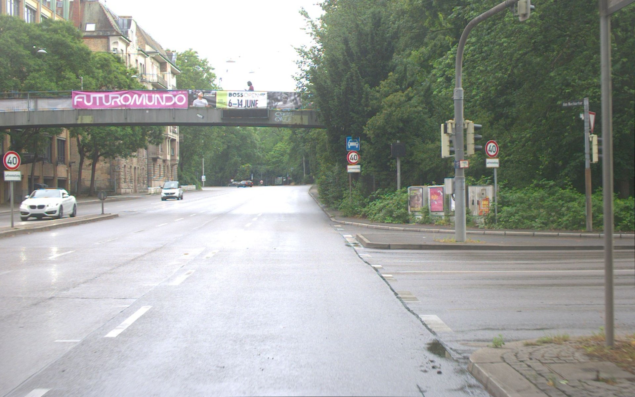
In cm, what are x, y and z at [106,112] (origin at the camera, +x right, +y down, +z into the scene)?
(-1098, -427, 5954)

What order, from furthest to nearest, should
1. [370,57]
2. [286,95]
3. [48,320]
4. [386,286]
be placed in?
[286,95]
[370,57]
[386,286]
[48,320]

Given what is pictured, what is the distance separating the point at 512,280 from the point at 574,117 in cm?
2488

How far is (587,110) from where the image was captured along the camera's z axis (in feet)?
137

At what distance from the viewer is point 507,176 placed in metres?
43.7

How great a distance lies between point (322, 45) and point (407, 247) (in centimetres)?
3078

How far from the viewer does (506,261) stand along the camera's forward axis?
23.9m

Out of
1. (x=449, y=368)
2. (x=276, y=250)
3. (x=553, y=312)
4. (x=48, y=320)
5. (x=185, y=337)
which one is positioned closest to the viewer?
(x=449, y=368)

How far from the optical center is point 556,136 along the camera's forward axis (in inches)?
1706

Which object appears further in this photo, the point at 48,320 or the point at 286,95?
the point at 286,95

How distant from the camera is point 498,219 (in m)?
39.8

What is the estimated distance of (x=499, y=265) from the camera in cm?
2245

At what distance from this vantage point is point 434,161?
151 feet

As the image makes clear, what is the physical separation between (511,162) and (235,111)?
18.7 m

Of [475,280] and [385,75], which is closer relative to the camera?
[475,280]

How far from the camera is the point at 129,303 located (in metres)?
14.6

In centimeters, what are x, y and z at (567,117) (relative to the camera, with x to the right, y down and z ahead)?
(949, -287, 4267)

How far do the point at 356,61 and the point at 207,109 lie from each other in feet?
44.9

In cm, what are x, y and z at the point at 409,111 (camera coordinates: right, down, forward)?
(381, -332, 4577)

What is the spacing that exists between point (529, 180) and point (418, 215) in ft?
14.9

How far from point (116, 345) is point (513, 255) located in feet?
52.9

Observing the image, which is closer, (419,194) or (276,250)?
(276,250)

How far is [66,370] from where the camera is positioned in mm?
9481
